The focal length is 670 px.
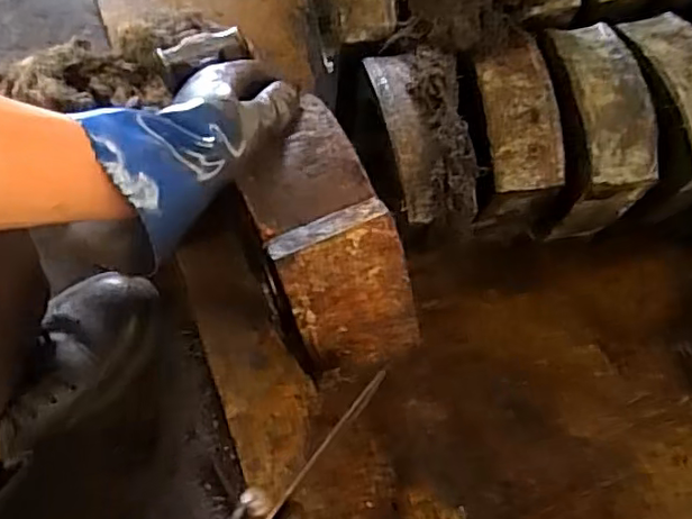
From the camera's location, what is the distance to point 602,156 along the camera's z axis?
0.536 m

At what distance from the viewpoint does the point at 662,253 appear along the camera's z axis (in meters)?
0.676

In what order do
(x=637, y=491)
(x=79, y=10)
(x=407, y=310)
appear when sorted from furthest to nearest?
(x=79, y=10) > (x=637, y=491) > (x=407, y=310)

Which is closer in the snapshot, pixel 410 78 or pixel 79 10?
pixel 410 78

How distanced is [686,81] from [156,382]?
0.537 meters

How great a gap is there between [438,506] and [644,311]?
28.0cm

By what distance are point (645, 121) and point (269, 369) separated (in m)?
0.396

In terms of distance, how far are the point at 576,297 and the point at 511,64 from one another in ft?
0.834

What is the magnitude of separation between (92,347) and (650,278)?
0.542 metres

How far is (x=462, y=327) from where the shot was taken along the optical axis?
667 mm

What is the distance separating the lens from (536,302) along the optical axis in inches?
26.55

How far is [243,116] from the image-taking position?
0.466 meters

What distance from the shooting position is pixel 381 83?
549mm

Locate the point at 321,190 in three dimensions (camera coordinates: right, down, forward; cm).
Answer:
(-1.7, -4.9, 47.2)

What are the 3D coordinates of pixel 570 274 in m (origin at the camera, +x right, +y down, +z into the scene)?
(0.227, 0.015, 0.680)

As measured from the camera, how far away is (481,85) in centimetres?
54.3

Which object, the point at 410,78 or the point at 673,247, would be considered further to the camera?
the point at 673,247

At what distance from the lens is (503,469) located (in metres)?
0.620

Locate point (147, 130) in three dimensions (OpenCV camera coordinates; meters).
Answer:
(-0.127, -0.082, 0.429)

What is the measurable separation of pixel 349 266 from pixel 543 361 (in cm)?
29.3

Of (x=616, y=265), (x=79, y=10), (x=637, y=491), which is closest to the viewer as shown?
(x=637, y=491)

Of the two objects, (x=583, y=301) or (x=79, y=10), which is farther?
(x=79, y=10)

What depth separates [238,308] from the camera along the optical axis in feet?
2.156
